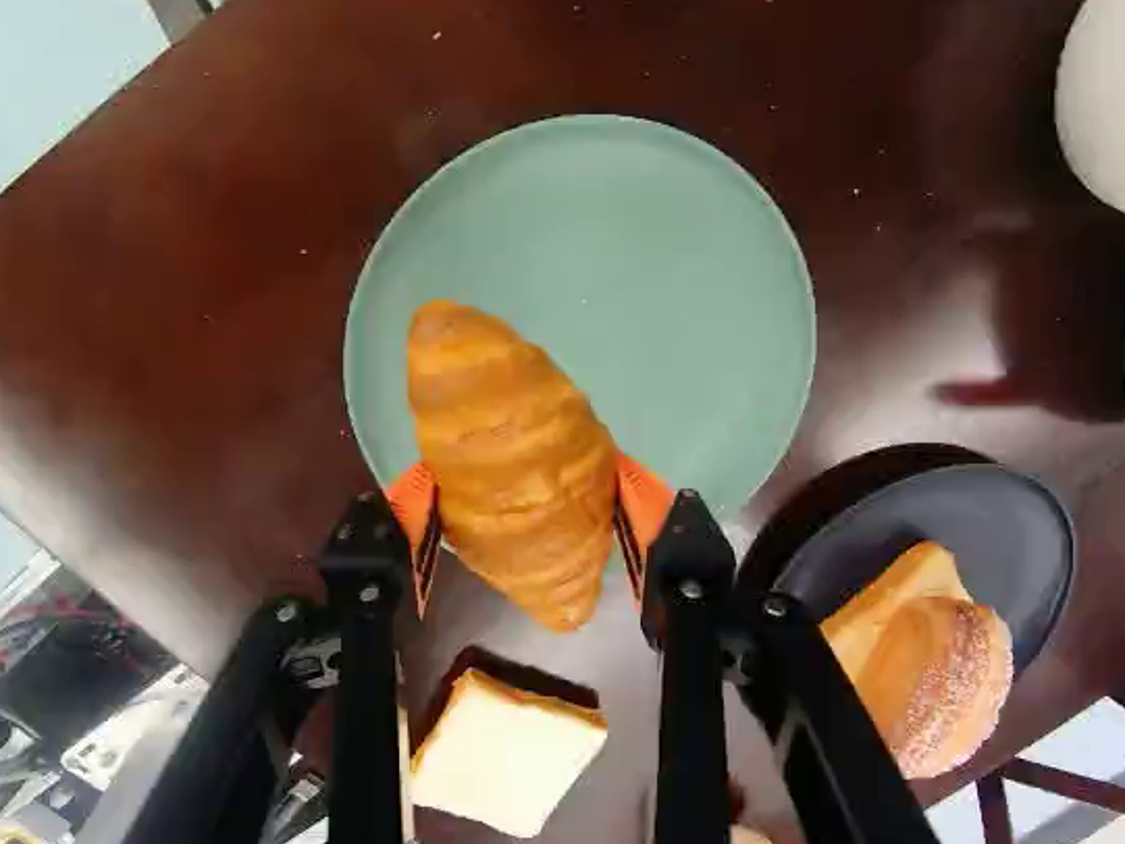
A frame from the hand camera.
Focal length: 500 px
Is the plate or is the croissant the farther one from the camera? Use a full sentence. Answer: Given the plate and the croissant, the farther one from the lens is the plate.
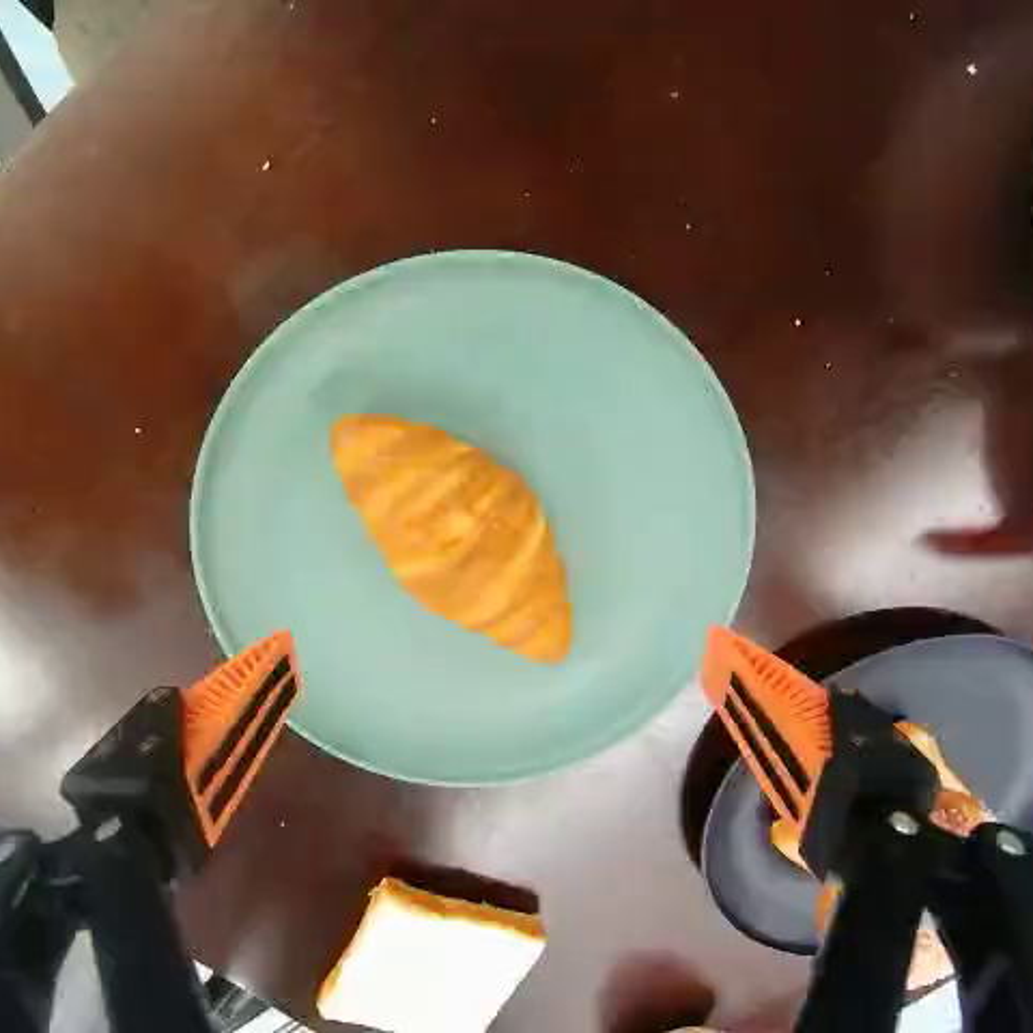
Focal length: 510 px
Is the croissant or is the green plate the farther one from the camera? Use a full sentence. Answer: Given the croissant and the green plate, the farther one from the lens is the green plate.
